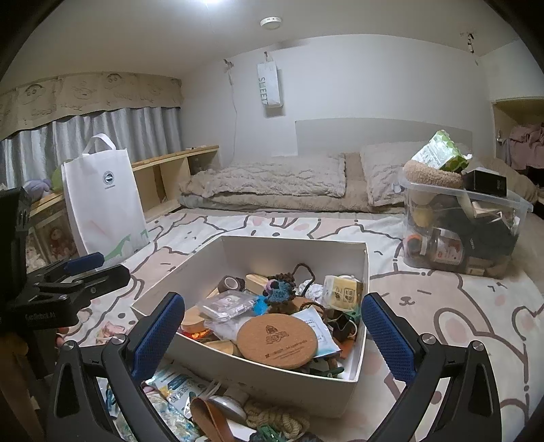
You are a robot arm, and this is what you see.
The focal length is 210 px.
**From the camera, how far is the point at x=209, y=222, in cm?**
~83.1 cm.

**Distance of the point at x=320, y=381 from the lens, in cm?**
~13.8 cm.

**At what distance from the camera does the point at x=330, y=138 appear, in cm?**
~110.2 cm.

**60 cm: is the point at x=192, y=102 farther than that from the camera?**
Yes.

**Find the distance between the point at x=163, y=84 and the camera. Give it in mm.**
~1071 mm.

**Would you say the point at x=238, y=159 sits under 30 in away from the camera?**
No.

